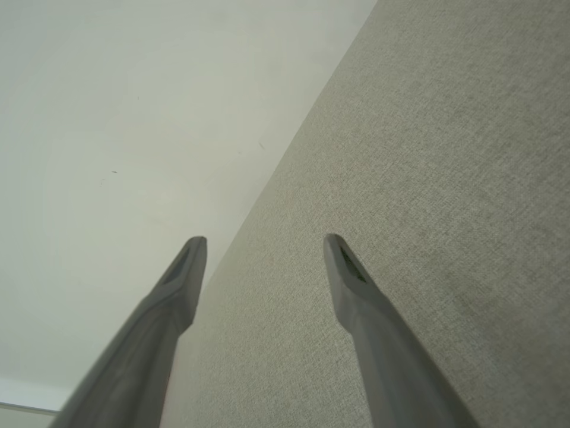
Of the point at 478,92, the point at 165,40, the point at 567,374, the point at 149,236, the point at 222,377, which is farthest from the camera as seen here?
the point at 149,236

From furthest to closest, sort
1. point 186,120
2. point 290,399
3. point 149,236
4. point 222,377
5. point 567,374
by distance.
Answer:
1. point 149,236
2. point 186,120
3. point 222,377
4. point 290,399
5. point 567,374

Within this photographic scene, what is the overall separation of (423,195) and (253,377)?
0.212 metres

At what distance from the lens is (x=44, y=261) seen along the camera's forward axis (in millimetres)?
717

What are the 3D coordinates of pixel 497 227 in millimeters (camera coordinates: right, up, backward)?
(97, -6, -134)

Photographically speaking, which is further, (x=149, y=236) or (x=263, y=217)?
(x=149, y=236)

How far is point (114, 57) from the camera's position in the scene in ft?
1.670

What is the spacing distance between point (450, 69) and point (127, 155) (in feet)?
1.950

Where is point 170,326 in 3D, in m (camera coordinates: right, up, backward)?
(-0.032, -0.031, -0.077)

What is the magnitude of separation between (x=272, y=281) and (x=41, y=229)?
0.688 metres

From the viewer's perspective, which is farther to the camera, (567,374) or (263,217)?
(263,217)

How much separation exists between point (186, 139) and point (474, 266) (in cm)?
57.3

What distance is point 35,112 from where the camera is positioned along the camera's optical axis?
21.12 inches

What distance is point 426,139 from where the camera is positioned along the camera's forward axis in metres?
0.189

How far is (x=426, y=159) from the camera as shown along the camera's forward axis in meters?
0.183

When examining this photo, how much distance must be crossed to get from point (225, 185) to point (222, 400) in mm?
457

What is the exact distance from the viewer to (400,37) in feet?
0.867

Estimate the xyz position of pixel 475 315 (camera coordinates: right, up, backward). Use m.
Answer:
(0.086, -0.046, -0.129)

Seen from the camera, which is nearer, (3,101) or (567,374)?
(567,374)

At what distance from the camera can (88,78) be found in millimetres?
520

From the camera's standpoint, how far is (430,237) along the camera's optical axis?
161 mm

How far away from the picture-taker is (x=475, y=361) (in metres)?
0.122

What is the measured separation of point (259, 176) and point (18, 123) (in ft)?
1.572
